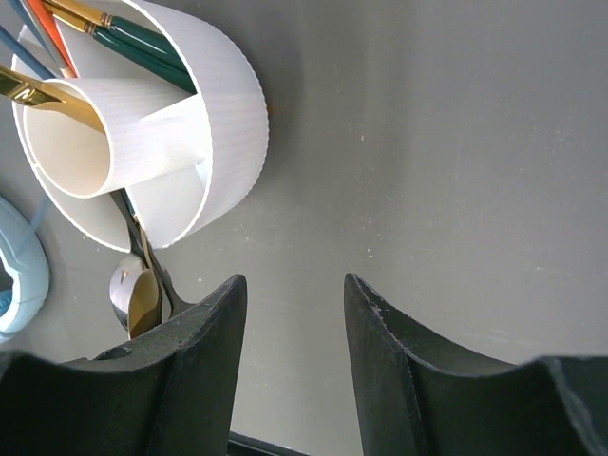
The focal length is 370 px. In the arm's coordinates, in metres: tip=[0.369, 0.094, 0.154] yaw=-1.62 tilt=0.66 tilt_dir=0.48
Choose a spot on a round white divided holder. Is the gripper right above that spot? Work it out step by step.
Round white divided holder: at (218, 125)
Where the gripper would land: (366, 204)
Gap right in the image ≈ -0.063 m
Gap up in the image ≈ 0.057 m
Image right, in the arm's axes = (cos(yaw), sin(yaw)) = (cos(-1.62), sin(-1.62)) = (-0.049, -0.999)
Image up, in the arm's axes = (-sin(yaw), cos(yaw)) = (0.999, -0.049)
Move = gap right * image right + gap up * image up = -0.063 * (-0.049, -0.999) + 0.057 * (0.999, -0.049) = (0.060, 0.060) m
New position = tip + move = (0.369, 0.094) + (0.060, 0.060) = (0.429, 0.154) m
Length of the move = sqrt(0.060^2 + 0.060^2) = 0.085 m
Lined up (within 0.02 m)? 0.085 >= 0.02, so no
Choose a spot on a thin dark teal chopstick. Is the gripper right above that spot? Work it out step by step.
Thin dark teal chopstick: at (32, 59)
Where the gripper would land: (366, 204)
Gap right in the image ≈ -0.183 m
Gap up in the image ≈ 0.092 m
Image right, in the arm's axes = (cos(yaw), sin(yaw)) = (cos(-1.62), sin(-1.62)) = (-0.049, -0.999)
Image up, in the arm's axes = (-sin(yaw), cos(yaw)) = (0.999, -0.049)
Move = gap right * image right + gap up * image up = -0.183 * (-0.049, -0.999) + 0.092 * (0.999, -0.049) = (0.101, 0.178) m
New position = tip + move = (0.369, 0.094) + (0.101, 0.178) = (0.470, 0.272) m
Length of the move = sqrt(0.101^2 + 0.178^2) = 0.205 m
Lined up (within 0.02 m)? 0.205 >= 0.02, so no
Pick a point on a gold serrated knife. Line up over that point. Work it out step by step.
Gold serrated knife: at (34, 94)
Where the gripper would land: (366, 204)
Gap right in the image ≈ -0.146 m
Gap up in the image ≈ 0.072 m
Image right, in the arm's axes = (cos(yaw), sin(yaw)) = (cos(-1.62), sin(-1.62)) = (-0.049, -0.999)
Image up, in the arm's axes = (-sin(yaw), cos(yaw)) = (0.999, -0.049)
Move = gap right * image right + gap up * image up = -0.146 * (-0.049, -0.999) + 0.072 * (0.999, -0.049) = (0.079, 0.142) m
New position = tip + move = (0.369, 0.094) + (0.079, 0.142) = (0.448, 0.236) m
Length of the move = sqrt(0.079^2 + 0.142^2) = 0.162 m
Lined up before moving (within 0.02 m)? 0.162 >= 0.02, so no
